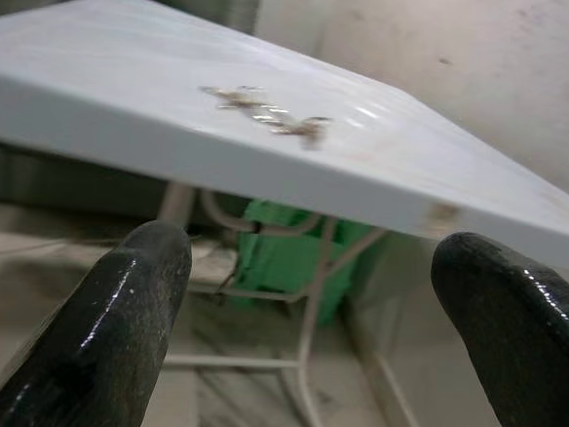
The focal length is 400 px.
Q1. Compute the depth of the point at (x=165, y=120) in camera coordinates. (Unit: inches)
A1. 10.2 in

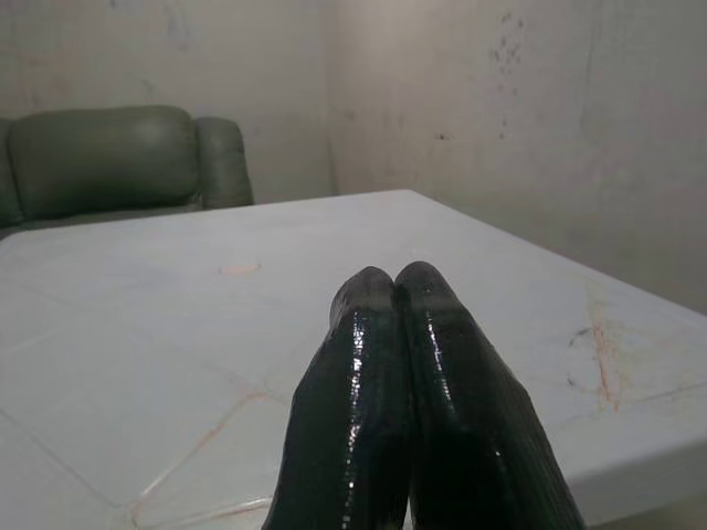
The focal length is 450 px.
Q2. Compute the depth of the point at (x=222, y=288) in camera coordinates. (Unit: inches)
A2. 19.3 in

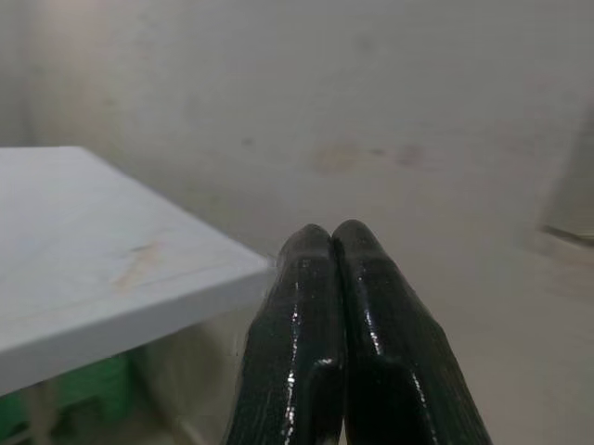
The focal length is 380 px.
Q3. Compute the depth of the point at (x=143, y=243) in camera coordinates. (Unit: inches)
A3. 18.7 in

